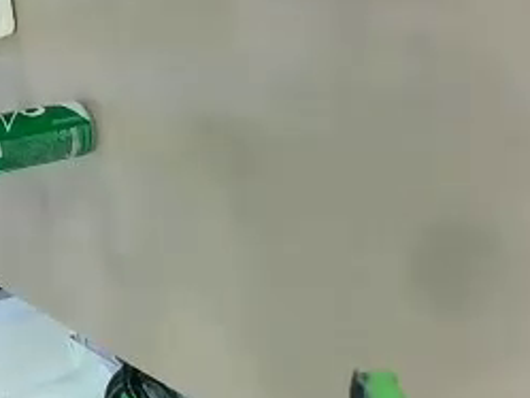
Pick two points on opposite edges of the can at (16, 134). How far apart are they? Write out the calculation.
Real size ≈ 5.2 cm
Edge pixels: (12, 110), (23, 169)
Apparent size = √((23 - 12)² + (169 - 110)²) = 60 px
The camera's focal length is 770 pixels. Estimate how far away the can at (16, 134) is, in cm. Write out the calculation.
Distance from the camera = focal length · real size / apparent size = 770 · 5.2 / 60 = 66.7 cm
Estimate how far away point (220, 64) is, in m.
0.51
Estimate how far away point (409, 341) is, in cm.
40.8
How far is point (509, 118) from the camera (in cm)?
32.5
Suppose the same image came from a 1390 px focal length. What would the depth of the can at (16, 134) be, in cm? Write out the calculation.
Distance from the camera = focal length · real size / apparent size = 1390 · 5.2 / 60 = 120.5 cm
